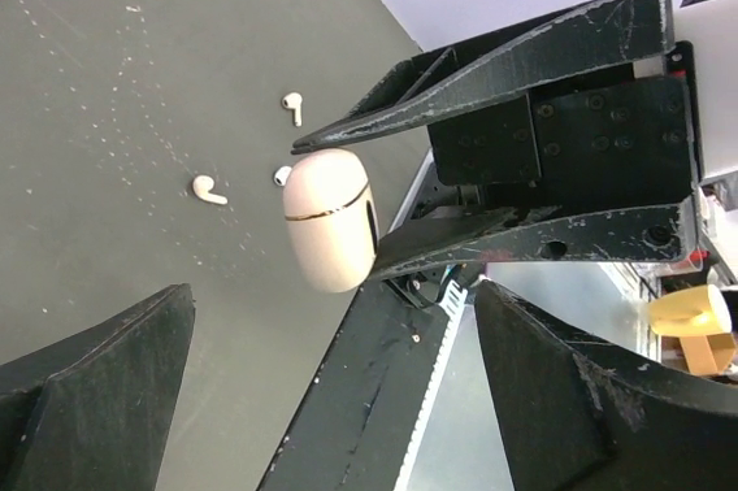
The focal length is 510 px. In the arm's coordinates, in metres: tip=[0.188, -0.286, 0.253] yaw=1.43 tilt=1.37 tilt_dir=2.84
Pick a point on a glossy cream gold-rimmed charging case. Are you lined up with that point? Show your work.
Glossy cream gold-rimmed charging case: at (329, 204)
Spot straight below the gripper: (108, 388)
Error right in the picture ~ -0.008 m (measured in the arm's xy plane; from this camera angle, the point appears right of the landing spot)
Error up in the picture ~ 0.023 m
Picture right, in the arm's axes = (cos(yaw), sin(yaw)) = (cos(1.43), sin(1.43)) = (0.140, 0.990)
Picture up, in the arm's axes = (-sin(yaw), cos(yaw)) = (-0.990, 0.140)
Move = error right * picture right + error up * picture up = -0.008 * (0.140, 0.990) + 0.023 * (-0.990, 0.140) = (-0.024, -0.005) m
Goal = tip + move = (0.188, -0.286) + (-0.024, -0.005) = (0.164, -0.291) m
Distance to move = sqrt((-0.024)**2 + (-0.005)**2) = 0.025 m
Lined up (within 0.02 m)? 0.025 >= 0.02, so no
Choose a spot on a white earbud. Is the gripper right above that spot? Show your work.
White earbud: at (202, 185)
Spot straight below the gripper: (108, 388)
Error right in the picture ~ 0.041 m
Error up in the picture ~ 0.159 m
Picture right, in the arm's axes = (cos(yaw), sin(yaw)) = (cos(1.43), sin(1.43)) = (0.140, 0.990)
Picture up, in the arm's axes = (-sin(yaw), cos(yaw)) = (-0.990, 0.140)
Move = error right * picture right + error up * picture up = 0.041 * (0.140, 0.990) + 0.159 * (-0.990, 0.140) = (-0.152, 0.063) m
Goal = tip + move = (0.188, -0.286) + (-0.152, 0.063) = (0.036, -0.223) m
Distance to move = sqrt((-0.152)**2 + 0.063**2) = 0.165 m
Lined up (within 0.02 m)? 0.165 >= 0.02, so no
